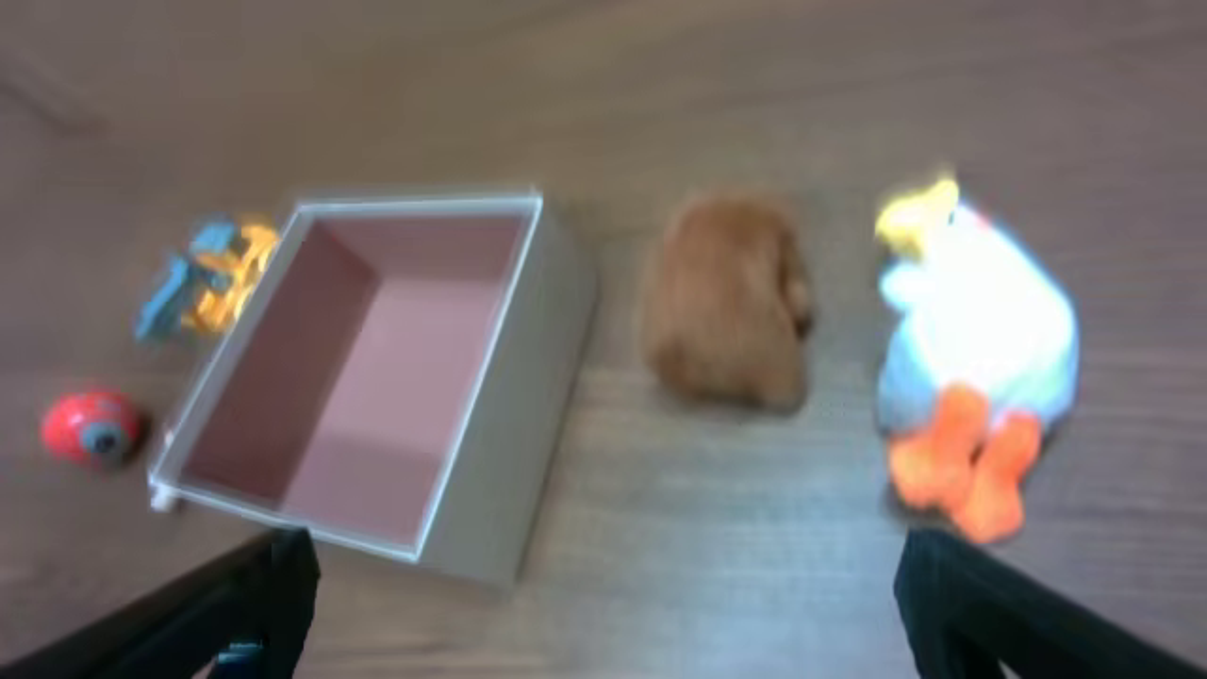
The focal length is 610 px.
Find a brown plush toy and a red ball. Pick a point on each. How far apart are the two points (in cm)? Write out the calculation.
Brown plush toy: at (727, 300), depth ≈ 28.4 cm
Red ball: at (95, 421), depth ≈ 45.9 cm
Gap in the image plane ≈ 44.8 cm
Depth gap = 45.9 - 28.4 = 17.5 cm
Distance = √(gap in the image plane² + depth gap²) = √(44.8² + 17.5²) = 48.1 cm
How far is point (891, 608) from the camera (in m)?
0.265
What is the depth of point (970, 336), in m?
0.245
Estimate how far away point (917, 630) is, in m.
0.088
